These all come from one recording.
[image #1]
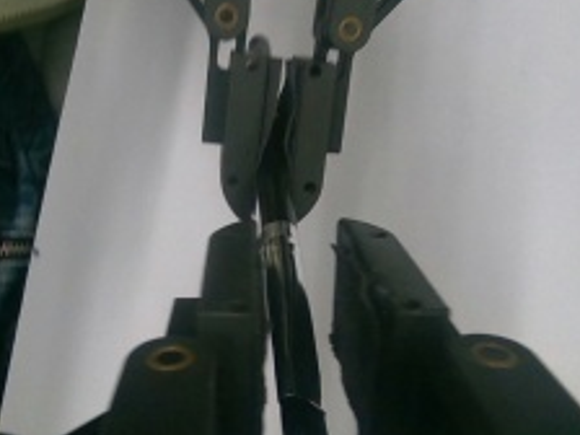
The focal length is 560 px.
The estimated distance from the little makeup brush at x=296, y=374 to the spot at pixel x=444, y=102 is 8 inches.
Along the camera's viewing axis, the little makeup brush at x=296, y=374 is 3 inches out.
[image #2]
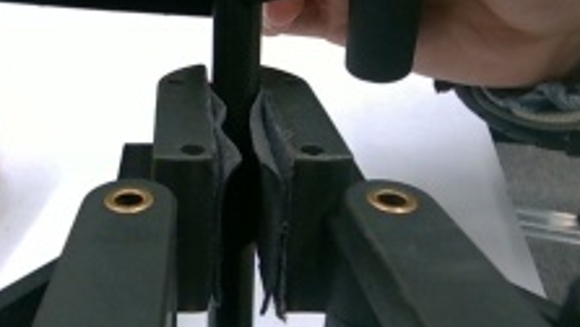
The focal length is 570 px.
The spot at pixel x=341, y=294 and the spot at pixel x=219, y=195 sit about 1 inch from each other.
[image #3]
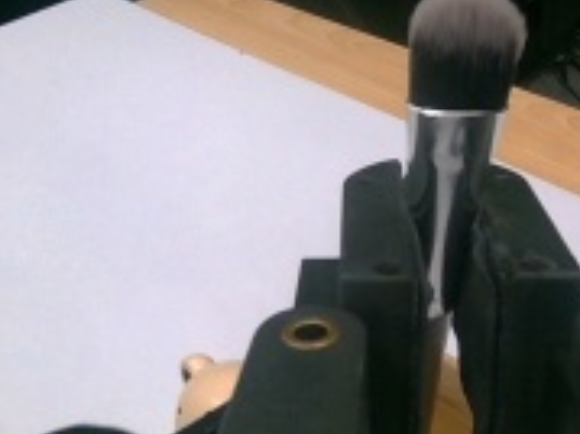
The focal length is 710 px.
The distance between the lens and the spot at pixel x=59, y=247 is 15 inches.
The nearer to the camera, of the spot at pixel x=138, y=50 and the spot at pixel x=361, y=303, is the spot at pixel x=361, y=303.
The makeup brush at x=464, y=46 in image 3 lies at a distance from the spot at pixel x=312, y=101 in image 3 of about 14 inches.
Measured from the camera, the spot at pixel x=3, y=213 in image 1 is 11 inches away.
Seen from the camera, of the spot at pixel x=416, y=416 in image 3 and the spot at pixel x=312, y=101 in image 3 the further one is the spot at pixel x=312, y=101 in image 3.
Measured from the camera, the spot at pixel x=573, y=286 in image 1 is 10 inches away.
